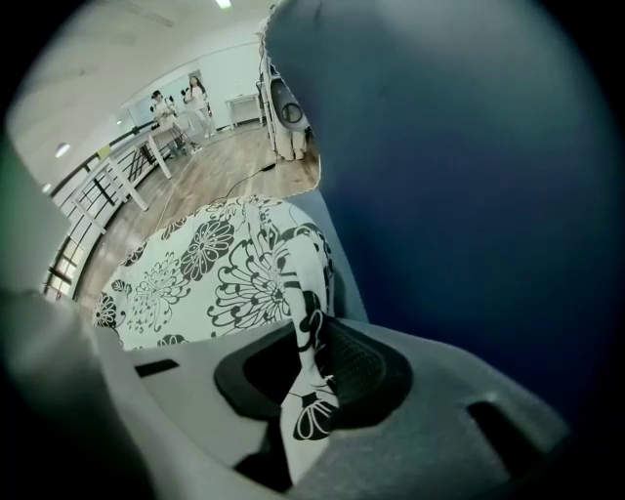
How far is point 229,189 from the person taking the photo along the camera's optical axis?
1086 mm

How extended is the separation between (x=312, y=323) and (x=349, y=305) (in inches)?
2.79

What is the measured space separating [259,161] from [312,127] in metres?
1.53

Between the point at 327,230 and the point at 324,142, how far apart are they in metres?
0.11

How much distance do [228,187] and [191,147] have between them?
2.55 metres

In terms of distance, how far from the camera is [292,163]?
1.29m

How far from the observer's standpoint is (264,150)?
1.56 metres

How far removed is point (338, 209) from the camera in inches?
6.53

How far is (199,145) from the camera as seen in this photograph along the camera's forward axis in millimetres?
2226

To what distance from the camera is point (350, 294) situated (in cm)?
14.7

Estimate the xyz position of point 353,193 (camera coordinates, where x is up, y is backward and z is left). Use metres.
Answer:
(0.047, -0.126, -0.035)

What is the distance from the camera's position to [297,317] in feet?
0.27

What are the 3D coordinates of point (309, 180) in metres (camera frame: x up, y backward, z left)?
(0.518, -1.102, 0.036)

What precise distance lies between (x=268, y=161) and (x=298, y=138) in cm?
39.0

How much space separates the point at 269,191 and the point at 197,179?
103.8cm

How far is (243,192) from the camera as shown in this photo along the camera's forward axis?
1.04 metres

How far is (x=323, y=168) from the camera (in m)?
0.17

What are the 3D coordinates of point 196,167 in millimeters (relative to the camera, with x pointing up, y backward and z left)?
(1045, -1517, 1557)
